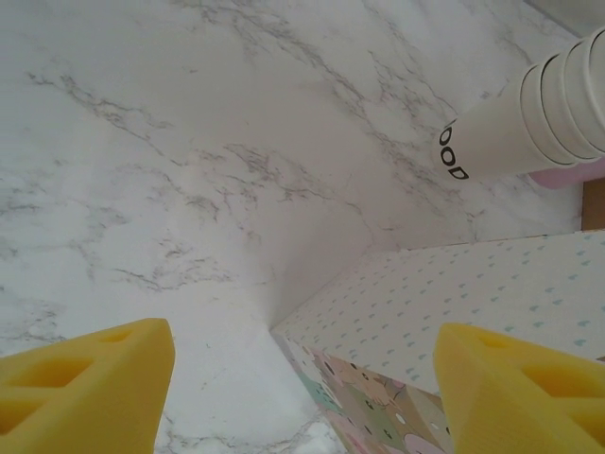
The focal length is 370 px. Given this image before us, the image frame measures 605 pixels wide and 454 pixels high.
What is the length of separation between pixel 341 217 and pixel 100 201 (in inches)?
7.53

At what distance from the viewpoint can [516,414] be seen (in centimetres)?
6.0

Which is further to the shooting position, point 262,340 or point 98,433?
point 262,340

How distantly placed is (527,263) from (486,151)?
0.600 feet

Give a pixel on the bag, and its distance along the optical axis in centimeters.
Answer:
[473,303], 16.3 centimeters

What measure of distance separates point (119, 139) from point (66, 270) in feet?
0.324

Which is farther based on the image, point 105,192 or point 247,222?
point 247,222

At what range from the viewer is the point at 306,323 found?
256 mm

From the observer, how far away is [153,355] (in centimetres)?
8.4

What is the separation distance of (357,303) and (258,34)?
24.6cm

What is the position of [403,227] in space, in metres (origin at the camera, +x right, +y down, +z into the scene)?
(0.098, 0.001, 0.354)

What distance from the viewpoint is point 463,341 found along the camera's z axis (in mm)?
79

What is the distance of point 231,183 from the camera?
29.4 centimetres

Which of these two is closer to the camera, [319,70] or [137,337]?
[137,337]

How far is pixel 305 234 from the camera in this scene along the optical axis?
1.028 ft

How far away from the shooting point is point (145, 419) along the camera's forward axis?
8.1cm

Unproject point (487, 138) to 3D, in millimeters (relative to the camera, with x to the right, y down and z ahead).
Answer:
(159, -74, 311)

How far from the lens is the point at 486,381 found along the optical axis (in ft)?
0.228
